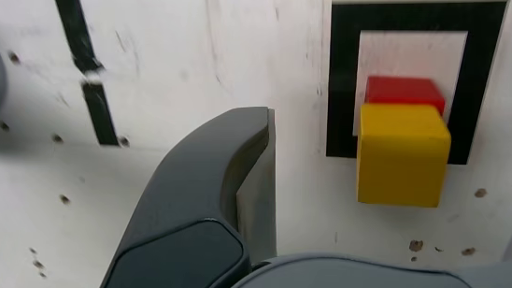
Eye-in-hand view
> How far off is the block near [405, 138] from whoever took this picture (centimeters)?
17.4 centimeters
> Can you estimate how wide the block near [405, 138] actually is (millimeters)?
42 millimeters
